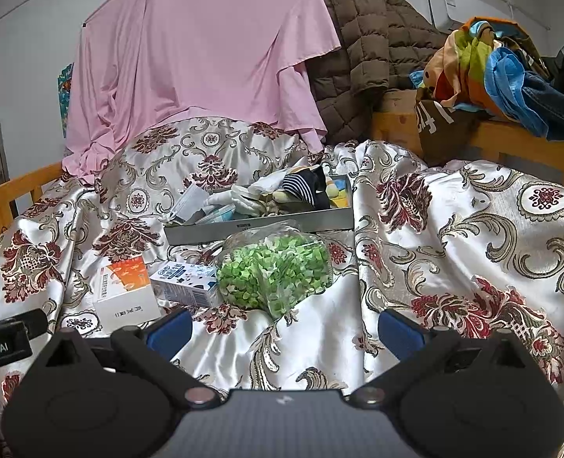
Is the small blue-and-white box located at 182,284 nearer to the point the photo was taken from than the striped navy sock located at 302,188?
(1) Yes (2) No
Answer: 1
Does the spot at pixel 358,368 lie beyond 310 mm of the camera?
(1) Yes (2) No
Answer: 2
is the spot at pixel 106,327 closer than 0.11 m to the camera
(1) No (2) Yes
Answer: 1
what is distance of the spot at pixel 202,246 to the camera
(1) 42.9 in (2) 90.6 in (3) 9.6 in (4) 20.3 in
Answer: 4
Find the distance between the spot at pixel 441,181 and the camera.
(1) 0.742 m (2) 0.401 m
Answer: 2
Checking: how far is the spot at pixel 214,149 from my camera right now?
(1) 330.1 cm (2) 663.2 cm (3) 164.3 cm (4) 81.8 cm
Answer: 4
